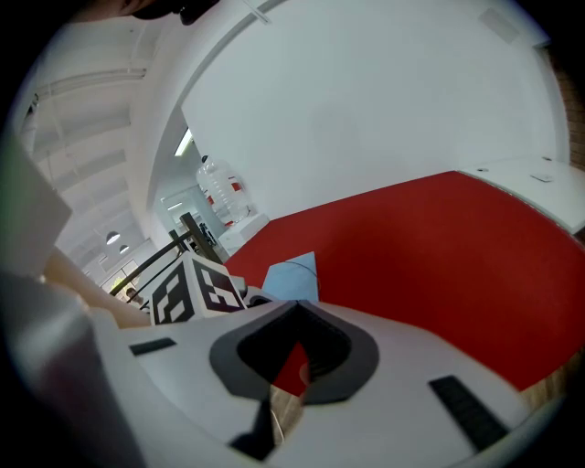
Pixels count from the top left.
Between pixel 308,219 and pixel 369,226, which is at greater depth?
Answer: pixel 308,219
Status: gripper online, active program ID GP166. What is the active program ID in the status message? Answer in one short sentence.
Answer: The active program ID is GP166.
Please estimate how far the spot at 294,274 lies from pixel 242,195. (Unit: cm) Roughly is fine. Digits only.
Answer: 79
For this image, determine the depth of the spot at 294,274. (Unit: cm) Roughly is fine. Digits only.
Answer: 34
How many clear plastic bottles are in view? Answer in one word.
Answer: One
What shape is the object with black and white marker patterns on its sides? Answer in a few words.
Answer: A cube or box shape
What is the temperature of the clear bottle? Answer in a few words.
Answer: Can't tell from the photo
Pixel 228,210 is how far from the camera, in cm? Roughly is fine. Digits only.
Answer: 88
